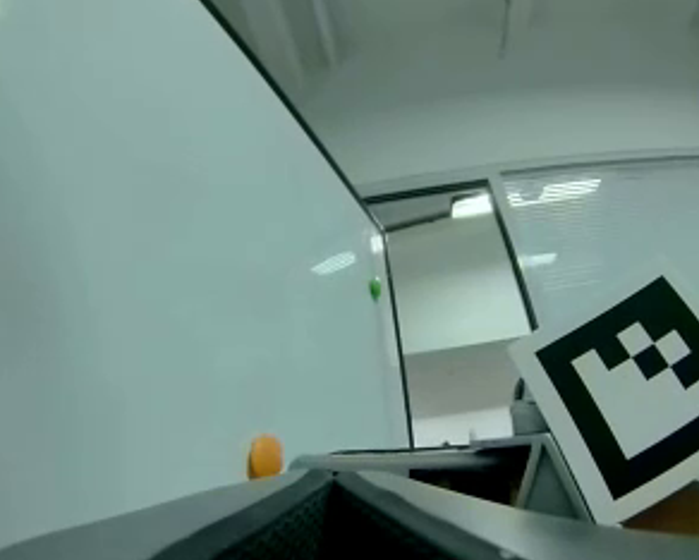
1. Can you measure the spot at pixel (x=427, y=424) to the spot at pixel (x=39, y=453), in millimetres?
3486 mm
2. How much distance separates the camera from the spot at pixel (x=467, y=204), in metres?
2.730 m
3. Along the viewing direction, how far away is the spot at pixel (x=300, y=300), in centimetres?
31.2 cm
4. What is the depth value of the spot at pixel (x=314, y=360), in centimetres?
30.9 cm
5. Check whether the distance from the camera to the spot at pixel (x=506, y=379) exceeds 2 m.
Yes
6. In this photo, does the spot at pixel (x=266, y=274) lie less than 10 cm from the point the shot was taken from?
No
